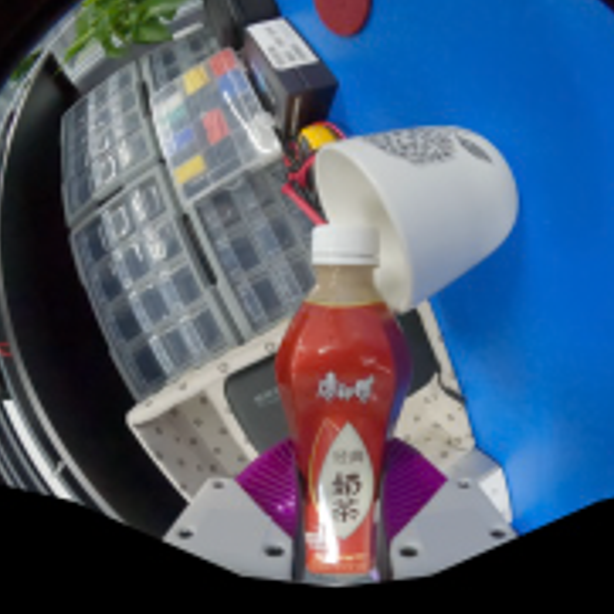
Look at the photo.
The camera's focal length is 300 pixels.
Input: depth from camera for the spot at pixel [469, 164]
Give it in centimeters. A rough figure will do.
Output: approximately 10 centimeters
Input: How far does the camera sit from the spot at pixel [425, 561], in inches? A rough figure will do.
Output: approximately 2 inches
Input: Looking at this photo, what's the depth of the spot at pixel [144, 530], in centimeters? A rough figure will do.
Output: approximately 25 centimeters
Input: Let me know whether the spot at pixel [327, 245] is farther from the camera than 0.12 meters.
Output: no
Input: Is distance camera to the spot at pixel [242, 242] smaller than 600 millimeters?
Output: yes
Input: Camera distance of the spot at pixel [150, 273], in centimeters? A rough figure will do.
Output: approximately 35 centimeters
